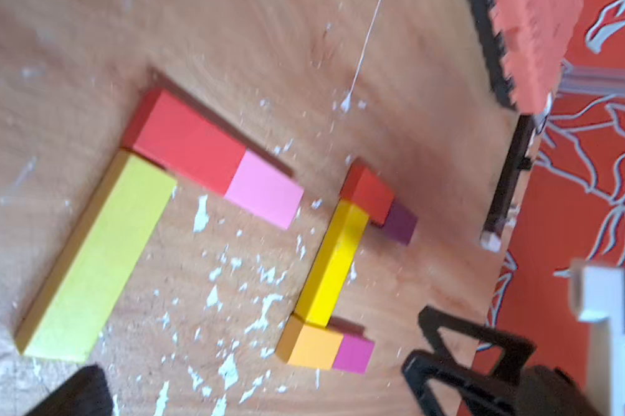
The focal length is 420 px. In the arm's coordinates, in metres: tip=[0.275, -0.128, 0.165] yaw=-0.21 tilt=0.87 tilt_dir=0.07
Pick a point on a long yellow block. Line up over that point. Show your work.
Long yellow block: pixel (99, 258)
Going straight down, the gripper lands at: (68, 213)
Offset right in the picture ≈ 0.006 m
Offset up in the picture ≈ -0.019 m
Picture right, in the arm's axes = (cos(yaw), sin(yaw)) = (cos(-0.21), sin(-0.21)) = (0.978, -0.208)
Picture up, in the arm's axes = (-sin(yaw), cos(yaw)) = (0.208, 0.978)
Move = offset right × picture right + offset up × picture up = 0.006 × (0.978, -0.208) + (-0.019) × (0.208, 0.978) = (0.002, -0.020) m
Target = tip + move = (0.275, -0.128) + (0.002, -0.020) = (0.277, -0.148) m
Distance to move = √(0.002² + (-0.020)²) = 0.02010 m
Lined up to begin with (within 0.02 m)? 0.02010 ≥ 0.02, so no
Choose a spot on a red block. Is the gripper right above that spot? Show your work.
Red block: pixel (169, 134)
Going straight down, the gripper lands at: (68, 213)
Offset right in the picture ≈ 0.045 m
Offset up in the picture ≈ 0.029 m
Picture right, in the arm's axes = (cos(yaw), sin(yaw)) = (cos(-0.21), sin(-0.21)) = (0.978, -0.208)
Picture up, in the arm's axes = (-sin(yaw), cos(yaw)) = (0.208, 0.978)
Move = offset right × picture right + offset up × picture up = 0.045 × (0.978, -0.208) + 0.029 × (0.208, 0.978) = (0.050, 0.019) m
Target = tip + move = (0.275, -0.128) + (0.050, 0.019) = (0.325, -0.109) m
Distance to move = √(0.050² + 0.019²) = 0.053 m
Lined up (within 0.02 m)? 0.053 ≥ 0.02, so no
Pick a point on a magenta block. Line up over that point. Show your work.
Magenta block: pixel (265, 190)
Going straight down, the gripper lands at: (68, 213)
Offset right in the picture ≈ 0.104 m
Offset up in the picture ≈ -0.015 m, after correcting for the viewing angle (in raw pixels, the point is above the landing spot)
Picture right, in the arm's axes = (cos(yaw), sin(yaw)) = (cos(-0.21), sin(-0.21)) = (0.978, -0.208)
Picture up, in the arm's axes = (-sin(yaw), cos(yaw)) = (0.208, 0.978)
Move = offset right × picture right + offset up × picture up = 0.104 × (0.978, -0.208) + (-0.015) × (0.208, 0.978) = (0.099, -0.036) m
Target = tip + move = (0.275, -0.128) + (0.099, -0.036) = (0.374, -0.164) m
Distance to move = √(0.099² + (-0.036)²) = 0.105 m
Lined up to begin with (within 0.02 m)? 0.105 ≥ 0.02, so no
